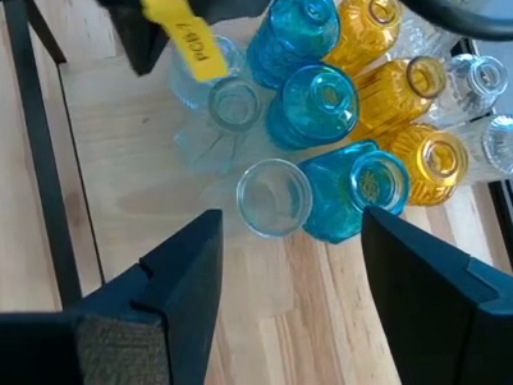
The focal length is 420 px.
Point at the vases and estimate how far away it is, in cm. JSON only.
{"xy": [330, 136], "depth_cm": 32.8}
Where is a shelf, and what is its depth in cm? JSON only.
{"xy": [126, 168], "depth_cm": 36.6}
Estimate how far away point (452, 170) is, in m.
0.333
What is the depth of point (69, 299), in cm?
21.7
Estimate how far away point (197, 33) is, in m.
0.155
